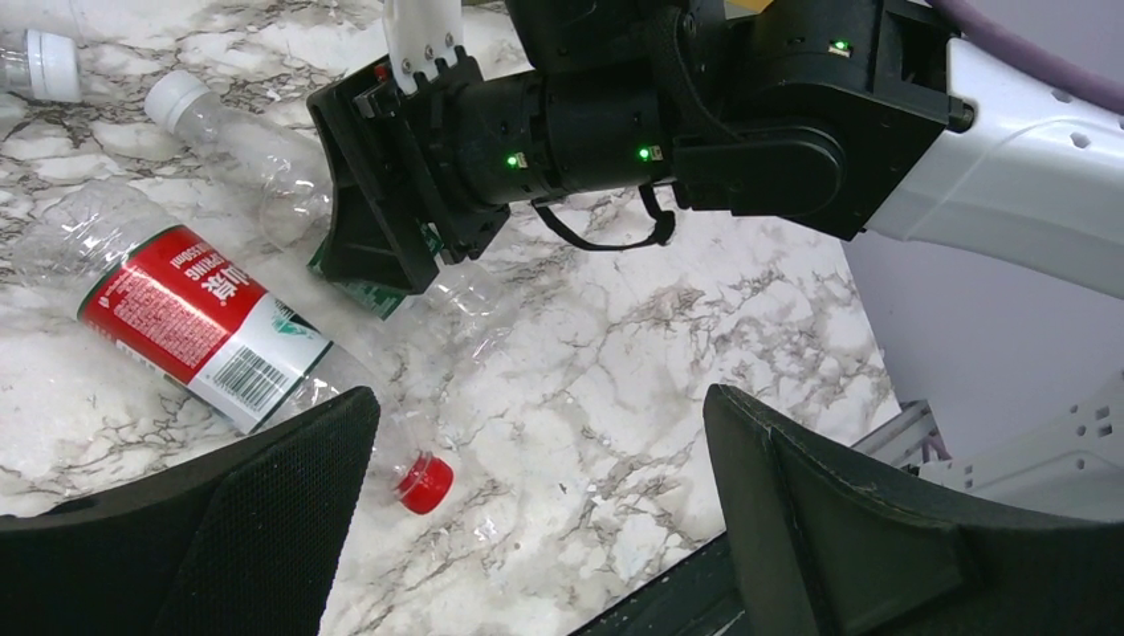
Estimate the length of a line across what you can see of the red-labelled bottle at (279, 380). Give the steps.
Actual size ≈ 22.4 cm
Edges: (45, 210), (440, 497)
Apparent size = √((440 − 45)² + (497 − 210)²) = 488 px
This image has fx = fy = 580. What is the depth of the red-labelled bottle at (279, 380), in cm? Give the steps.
Distance = focal length × actual size / apparent size = 580 × 22.4 / 488 = 26.6 cm
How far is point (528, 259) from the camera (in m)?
0.453
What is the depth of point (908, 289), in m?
0.736
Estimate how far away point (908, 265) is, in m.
0.728
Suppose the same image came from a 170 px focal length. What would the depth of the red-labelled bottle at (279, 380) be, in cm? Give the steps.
Distance = focal length × actual size / apparent size = 170 × 22.4 / 488 = 7.8 cm
